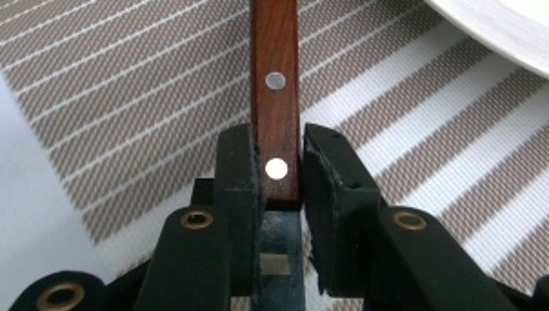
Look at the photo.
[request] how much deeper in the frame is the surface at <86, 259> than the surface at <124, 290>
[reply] 5.7 cm
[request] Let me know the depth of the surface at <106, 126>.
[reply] 13.6 cm
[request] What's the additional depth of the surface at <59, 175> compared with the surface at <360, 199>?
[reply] 5.1 cm
